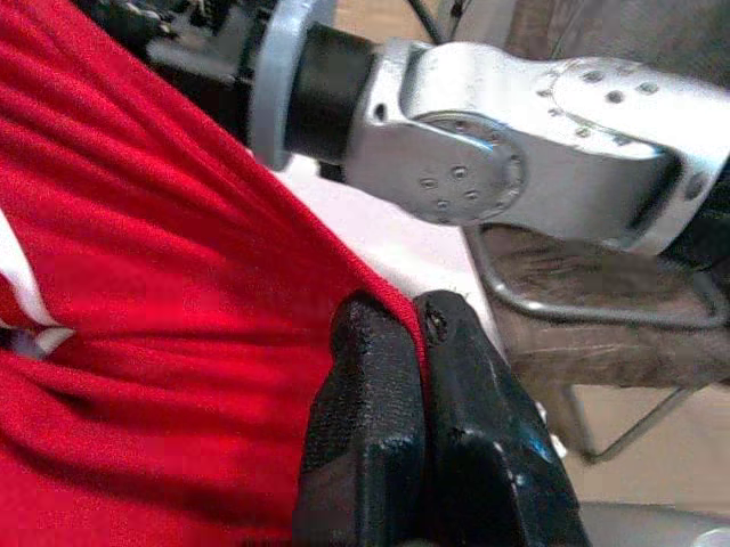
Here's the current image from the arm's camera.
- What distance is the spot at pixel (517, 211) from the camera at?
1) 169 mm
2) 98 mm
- 1
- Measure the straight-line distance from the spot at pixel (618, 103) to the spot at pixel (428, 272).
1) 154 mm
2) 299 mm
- 1
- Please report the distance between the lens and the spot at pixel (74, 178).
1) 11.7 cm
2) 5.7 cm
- 1
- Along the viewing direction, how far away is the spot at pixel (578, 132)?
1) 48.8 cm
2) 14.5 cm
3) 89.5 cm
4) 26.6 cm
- 2
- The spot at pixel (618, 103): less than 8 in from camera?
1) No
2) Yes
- 2
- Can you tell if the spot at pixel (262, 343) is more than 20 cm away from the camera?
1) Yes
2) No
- 2
